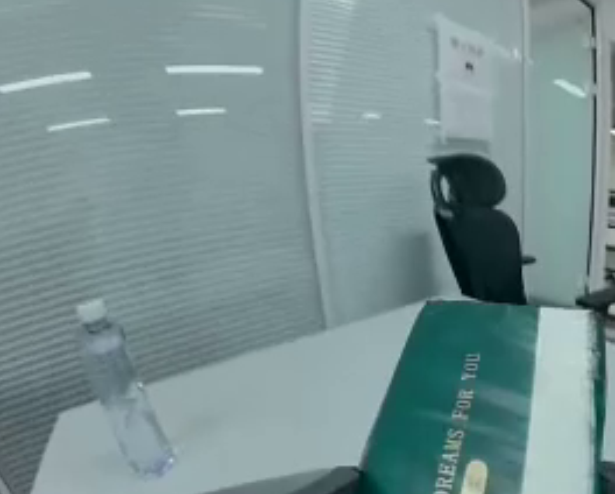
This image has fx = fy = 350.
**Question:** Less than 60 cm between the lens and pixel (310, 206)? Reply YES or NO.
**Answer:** NO

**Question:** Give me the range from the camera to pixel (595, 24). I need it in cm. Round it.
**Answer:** 162 cm, roughly.

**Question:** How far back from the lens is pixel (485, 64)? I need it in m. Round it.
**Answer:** Pixel (485, 64) sits about 1.29 m away.

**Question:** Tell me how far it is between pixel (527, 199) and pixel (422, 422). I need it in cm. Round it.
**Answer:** It comes to 174 cm.

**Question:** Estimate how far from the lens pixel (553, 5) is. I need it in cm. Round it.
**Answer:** It's roughly 146 cm from the lens.

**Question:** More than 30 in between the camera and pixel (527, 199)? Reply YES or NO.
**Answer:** YES

